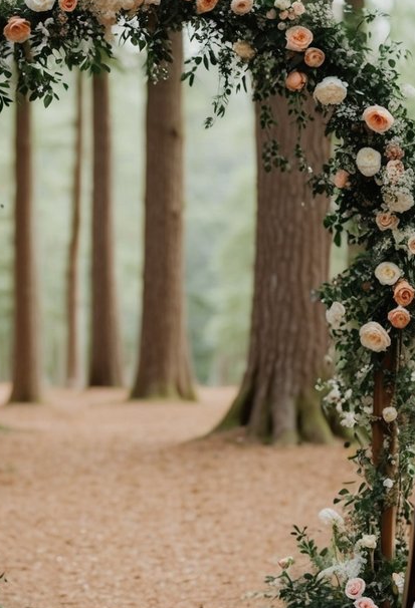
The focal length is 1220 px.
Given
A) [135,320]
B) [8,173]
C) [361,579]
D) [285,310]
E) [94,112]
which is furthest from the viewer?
[135,320]

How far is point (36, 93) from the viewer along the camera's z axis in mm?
6696

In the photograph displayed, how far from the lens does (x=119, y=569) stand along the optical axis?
8540 mm

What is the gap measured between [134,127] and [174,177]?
1855 centimetres

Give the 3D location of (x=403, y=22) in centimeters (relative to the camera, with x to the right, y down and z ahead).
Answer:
(345, -497, 2149)

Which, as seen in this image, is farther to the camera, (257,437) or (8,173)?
(8,173)

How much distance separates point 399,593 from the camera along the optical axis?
651cm

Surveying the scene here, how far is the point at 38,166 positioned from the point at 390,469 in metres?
25.5

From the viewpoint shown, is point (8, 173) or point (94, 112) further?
point (8, 173)

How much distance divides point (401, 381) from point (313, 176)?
1.23 m

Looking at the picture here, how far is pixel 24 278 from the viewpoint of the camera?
58.6ft

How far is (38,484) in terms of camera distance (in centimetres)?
1147

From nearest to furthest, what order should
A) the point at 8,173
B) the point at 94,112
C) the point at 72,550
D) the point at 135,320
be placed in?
the point at 72,550 → the point at 94,112 → the point at 8,173 → the point at 135,320

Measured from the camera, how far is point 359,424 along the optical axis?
22.3ft

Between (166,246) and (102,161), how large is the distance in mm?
3270

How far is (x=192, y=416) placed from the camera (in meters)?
16.2

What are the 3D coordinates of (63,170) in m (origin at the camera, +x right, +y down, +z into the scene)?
(-3.93, -3.67, 33.00)

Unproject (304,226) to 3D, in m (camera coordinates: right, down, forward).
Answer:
(0.93, -0.75, 11.75)

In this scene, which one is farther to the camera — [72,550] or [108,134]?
[108,134]

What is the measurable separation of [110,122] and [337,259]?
930 centimetres

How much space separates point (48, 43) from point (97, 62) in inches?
11.6

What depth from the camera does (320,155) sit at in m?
11.8

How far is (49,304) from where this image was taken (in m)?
34.5
